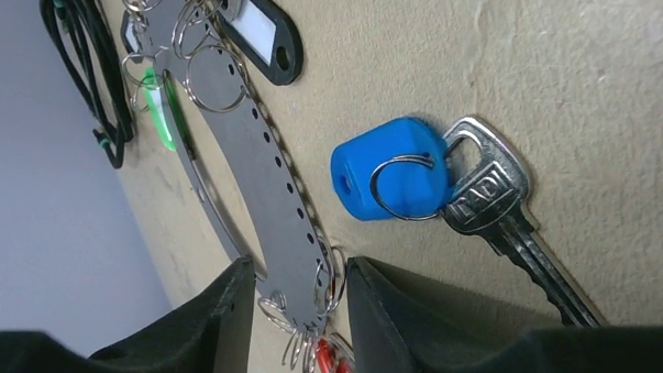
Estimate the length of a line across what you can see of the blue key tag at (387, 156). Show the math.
Actual size ~ 2.2 cm
Opposite edges: (383, 124), (397, 216)
Size in the image = sqrt((397 - 383)**2 + (216 - 124)**2) = 93 px
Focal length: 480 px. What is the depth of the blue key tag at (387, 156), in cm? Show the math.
Distance = focal length * actual size / size in the image = 480 * 2.2 / 93 = 11.4 cm
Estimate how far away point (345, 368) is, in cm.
19.1
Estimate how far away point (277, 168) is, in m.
0.172
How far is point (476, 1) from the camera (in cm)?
8.3
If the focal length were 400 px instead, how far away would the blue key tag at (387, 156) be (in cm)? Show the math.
Distance = focal length * actual size / size in the image = 400 * 2.2 / 93 = 9.5 cm
